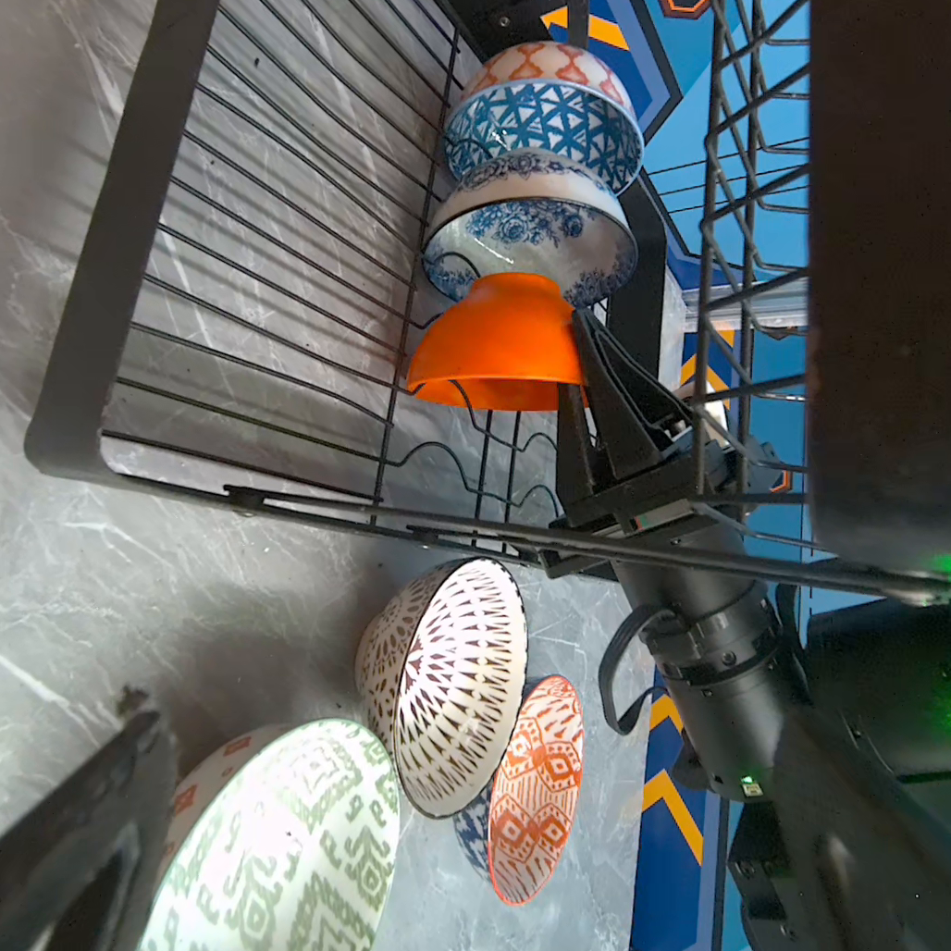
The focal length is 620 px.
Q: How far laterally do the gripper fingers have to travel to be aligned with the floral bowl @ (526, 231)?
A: 3.0 cm to the right or so.
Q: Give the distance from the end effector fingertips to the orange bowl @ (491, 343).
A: Distance is 19.9 cm.
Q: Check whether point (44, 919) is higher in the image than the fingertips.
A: No.
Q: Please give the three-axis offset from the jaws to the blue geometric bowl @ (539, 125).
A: The blue geometric bowl @ (539, 125) is 3.6 cm to the right, 5.8 cm up and 28.9 cm forward.
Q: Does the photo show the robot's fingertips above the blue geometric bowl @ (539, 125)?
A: No.
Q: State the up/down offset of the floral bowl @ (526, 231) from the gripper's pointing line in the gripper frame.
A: 0.7 cm up relative to the gripper axis.
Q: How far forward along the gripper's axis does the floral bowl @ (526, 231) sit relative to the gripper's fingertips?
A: The floral bowl @ (526, 231) is 28.3 cm ahead.
